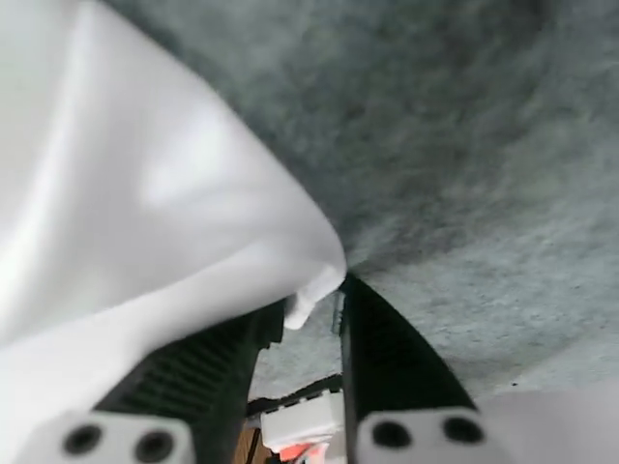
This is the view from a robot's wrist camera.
Input: What depth would a depth sensor at the camera report for pixel [360, 274]?
Output: Somewhere near 0.124m.
Input: Of pixel [383, 388] and pixel [428, 331], which sits deeper in the scene?
Output: It's pixel [428, 331].
Input: Checking: how far is pixel [371, 376] from my camera right now?
Output: Roughly 0.091m from the viewpoint.
Input: Checking: how far is pixel [360, 274] from pixel [417, 56]?
Output: I'd say 0.068m.
Input: Tell me how far it is between pixel [383, 388] and pixel [80, 446].
Output: ~0.055m
